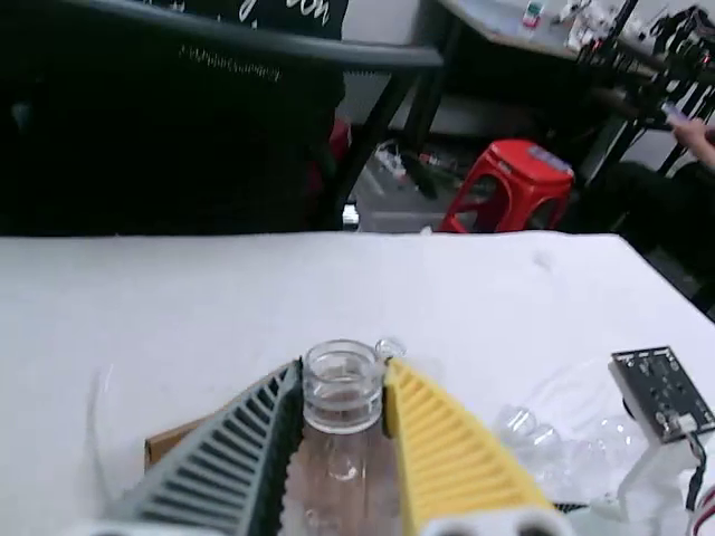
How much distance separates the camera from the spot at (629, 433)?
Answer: 0.410 m, roughly.
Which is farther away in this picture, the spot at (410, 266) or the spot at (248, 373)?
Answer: I'd go with the spot at (410, 266).
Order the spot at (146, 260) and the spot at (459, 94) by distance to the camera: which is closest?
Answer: It's the spot at (146, 260).
